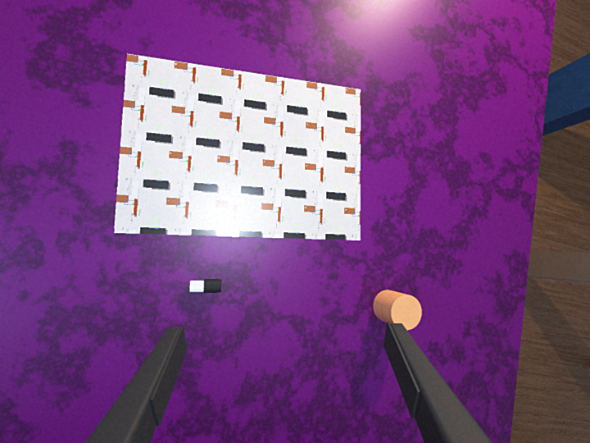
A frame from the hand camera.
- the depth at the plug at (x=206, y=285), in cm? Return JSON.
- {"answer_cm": 35.7}
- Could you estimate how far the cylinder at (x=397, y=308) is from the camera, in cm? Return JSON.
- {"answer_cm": 37.7}
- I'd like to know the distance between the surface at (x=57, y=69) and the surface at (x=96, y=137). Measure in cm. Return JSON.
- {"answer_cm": 8.5}
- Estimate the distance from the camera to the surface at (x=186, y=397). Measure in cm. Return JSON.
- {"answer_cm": 35.5}
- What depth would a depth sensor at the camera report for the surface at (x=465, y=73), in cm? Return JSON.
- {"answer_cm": 48.5}
